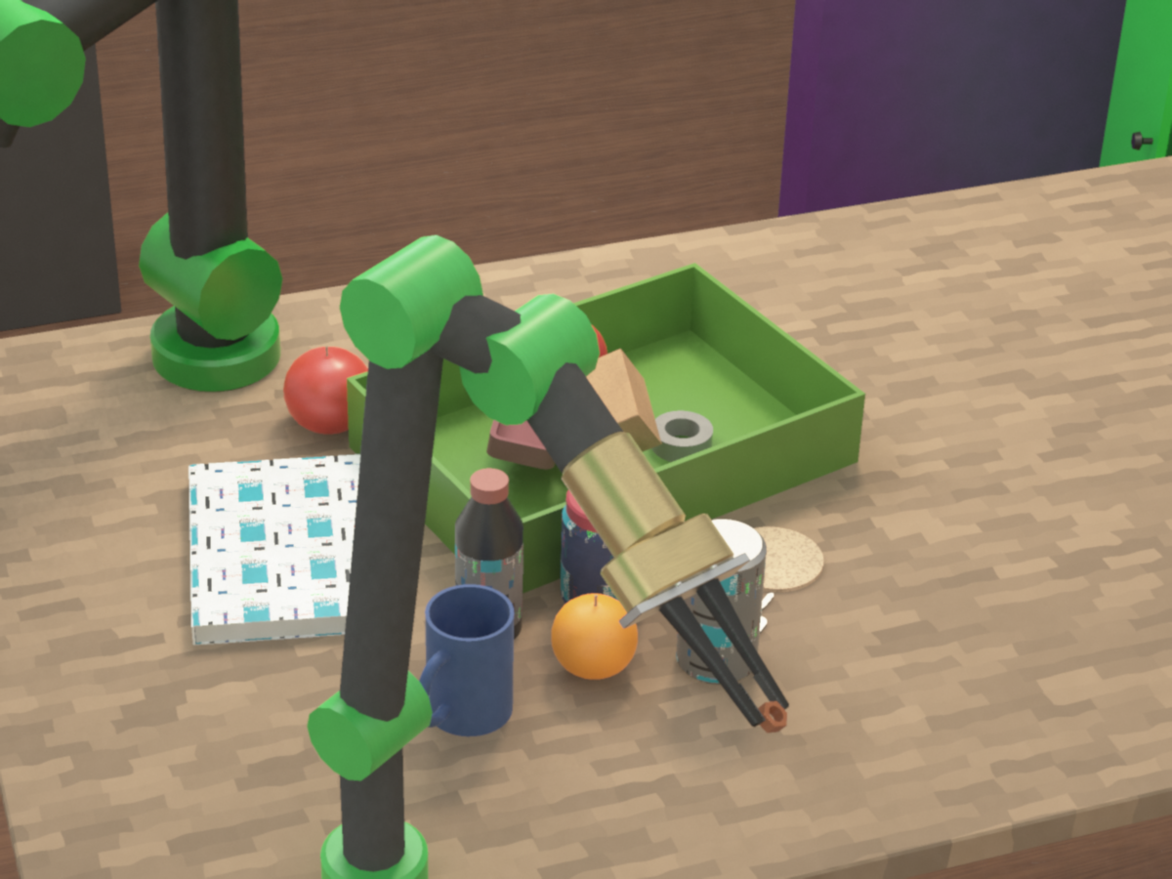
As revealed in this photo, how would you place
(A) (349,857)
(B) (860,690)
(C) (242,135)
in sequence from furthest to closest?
(C) (242,135), (B) (860,690), (A) (349,857)

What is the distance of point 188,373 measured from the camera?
2.291m

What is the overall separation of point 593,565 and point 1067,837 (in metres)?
0.430

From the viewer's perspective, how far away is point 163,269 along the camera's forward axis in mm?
2270

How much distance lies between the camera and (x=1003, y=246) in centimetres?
255.8

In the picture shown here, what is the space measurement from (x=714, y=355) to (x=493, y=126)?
7.653 feet

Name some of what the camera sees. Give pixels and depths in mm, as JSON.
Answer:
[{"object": "bottle", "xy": [491, 540], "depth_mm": 1956}]

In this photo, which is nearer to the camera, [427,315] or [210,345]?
[427,315]

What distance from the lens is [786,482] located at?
2198 mm

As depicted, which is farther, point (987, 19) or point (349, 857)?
point (987, 19)

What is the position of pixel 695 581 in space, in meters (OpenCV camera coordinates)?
(0.065, 0.084, 1.464)

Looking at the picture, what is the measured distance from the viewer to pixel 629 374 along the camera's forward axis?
2.131 m

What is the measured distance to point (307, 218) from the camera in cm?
433.9

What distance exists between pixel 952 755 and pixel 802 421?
14.51 inches

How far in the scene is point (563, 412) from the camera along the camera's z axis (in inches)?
57.96

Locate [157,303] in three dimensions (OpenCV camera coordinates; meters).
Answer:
(-0.709, -0.226, 4.101)

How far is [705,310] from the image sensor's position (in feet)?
7.781

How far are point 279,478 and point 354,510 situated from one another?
8.1 cm
